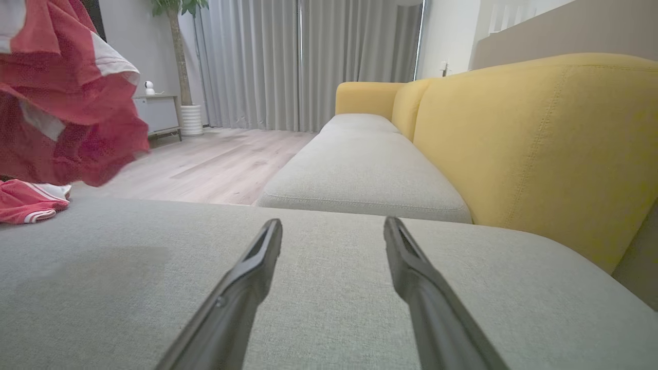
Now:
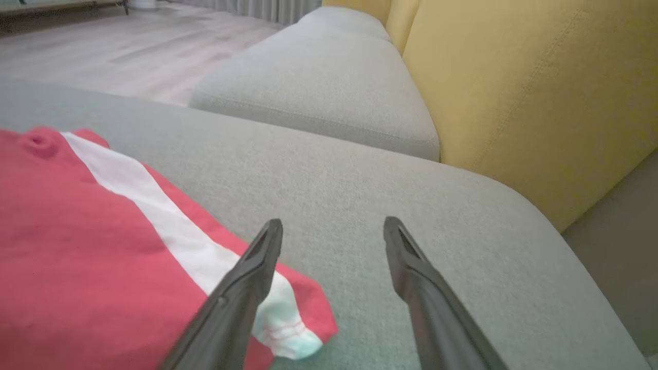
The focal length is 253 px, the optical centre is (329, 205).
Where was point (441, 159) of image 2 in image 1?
[474, 221]
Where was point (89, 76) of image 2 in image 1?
[157, 191]
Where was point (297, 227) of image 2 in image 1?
[385, 282]
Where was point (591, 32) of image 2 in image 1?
[569, 109]
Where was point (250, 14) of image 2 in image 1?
[276, 128]
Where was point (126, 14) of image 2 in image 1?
[180, 140]
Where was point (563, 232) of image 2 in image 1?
[612, 273]
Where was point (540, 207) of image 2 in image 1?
[581, 252]
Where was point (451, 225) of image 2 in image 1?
[503, 270]
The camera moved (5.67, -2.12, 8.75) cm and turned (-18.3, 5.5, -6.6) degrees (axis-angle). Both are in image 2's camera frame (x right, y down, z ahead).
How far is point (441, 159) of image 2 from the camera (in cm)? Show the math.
In image 1: (474, 221)
Lens distortion: small
With the camera's turn undone = (474, 221) rotated by (18.3, -5.5, 6.6) degrees = (448, 155)
Shift in x = 448 − 441 = 7 px, too small to triangulate
Estimated depth ≈ 57.1 cm
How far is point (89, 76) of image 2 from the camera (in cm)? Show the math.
In image 1: (157, 191)
Lens distortion: too large to triangulate
Estimated depth ≈ 118.6 cm
